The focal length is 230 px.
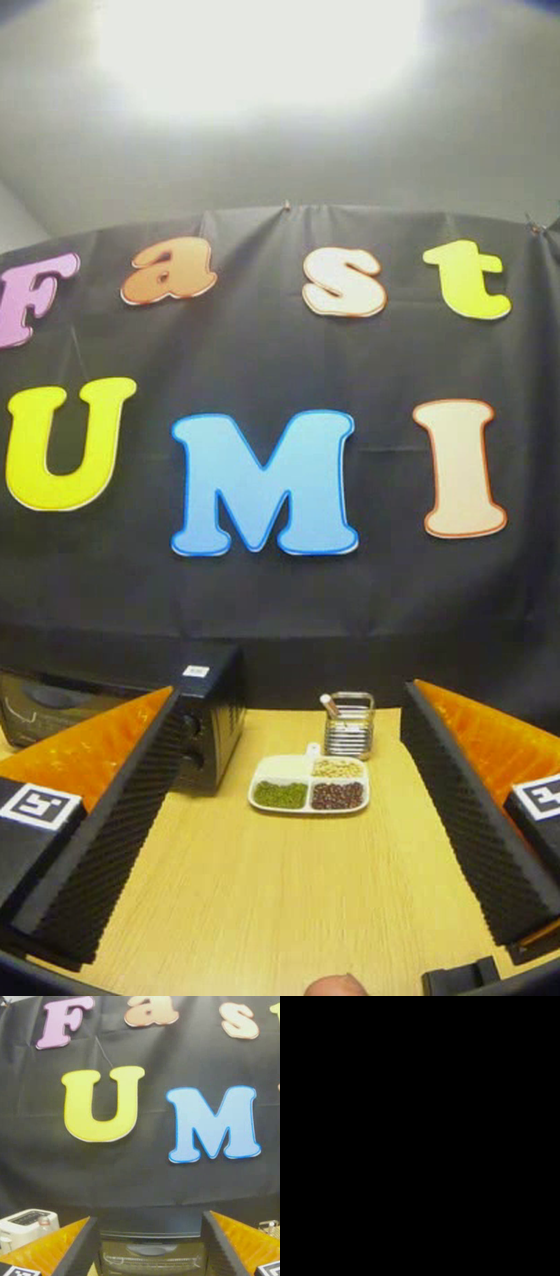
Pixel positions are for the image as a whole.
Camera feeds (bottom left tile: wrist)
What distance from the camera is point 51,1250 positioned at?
0.324 ft

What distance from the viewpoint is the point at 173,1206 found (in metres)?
0.805

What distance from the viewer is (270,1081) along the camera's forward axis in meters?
0.836

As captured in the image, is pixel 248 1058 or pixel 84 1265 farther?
pixel 248 1058

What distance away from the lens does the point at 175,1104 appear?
2.814ft

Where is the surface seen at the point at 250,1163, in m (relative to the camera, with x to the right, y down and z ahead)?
(0.431, 0.129, 0.797)

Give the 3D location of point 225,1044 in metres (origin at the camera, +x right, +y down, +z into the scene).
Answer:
(0.387, -0.462, 0.877)

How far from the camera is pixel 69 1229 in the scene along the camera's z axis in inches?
4.99

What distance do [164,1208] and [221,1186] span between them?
9.25 inches

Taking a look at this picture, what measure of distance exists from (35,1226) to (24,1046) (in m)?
0.957

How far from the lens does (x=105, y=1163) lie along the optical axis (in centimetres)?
84.8

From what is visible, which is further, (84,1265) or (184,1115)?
(184,1115)

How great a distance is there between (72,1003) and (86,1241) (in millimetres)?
1298

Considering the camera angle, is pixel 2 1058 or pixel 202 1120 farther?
pixel 2 1058

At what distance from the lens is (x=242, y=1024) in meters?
0.880

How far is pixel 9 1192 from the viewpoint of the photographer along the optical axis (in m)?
0.864

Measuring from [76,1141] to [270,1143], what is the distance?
779 millimetres
